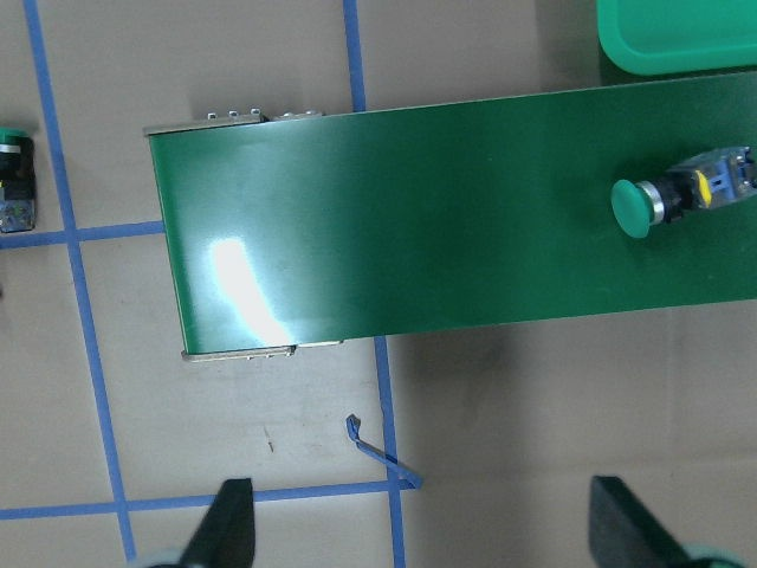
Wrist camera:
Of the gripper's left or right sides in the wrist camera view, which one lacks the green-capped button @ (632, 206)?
left
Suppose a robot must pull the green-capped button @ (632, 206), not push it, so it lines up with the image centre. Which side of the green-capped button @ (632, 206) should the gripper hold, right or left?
left
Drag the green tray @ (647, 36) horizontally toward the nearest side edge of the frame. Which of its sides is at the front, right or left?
right
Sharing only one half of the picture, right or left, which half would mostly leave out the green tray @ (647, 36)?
left
